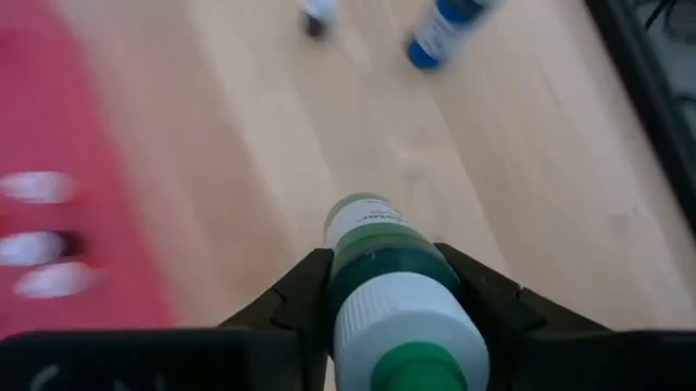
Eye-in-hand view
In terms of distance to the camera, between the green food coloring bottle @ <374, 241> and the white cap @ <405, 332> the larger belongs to the green food coloring bottle.
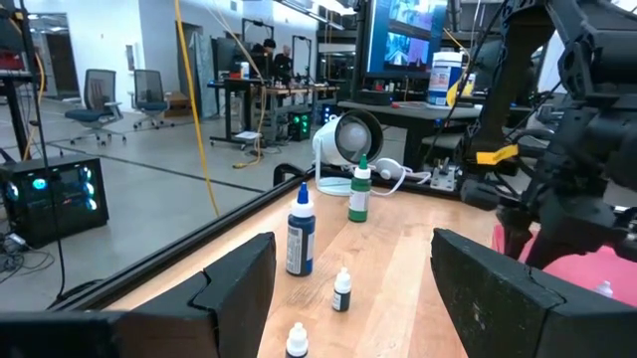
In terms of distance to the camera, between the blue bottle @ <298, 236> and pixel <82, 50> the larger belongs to pixel <82, 50>.
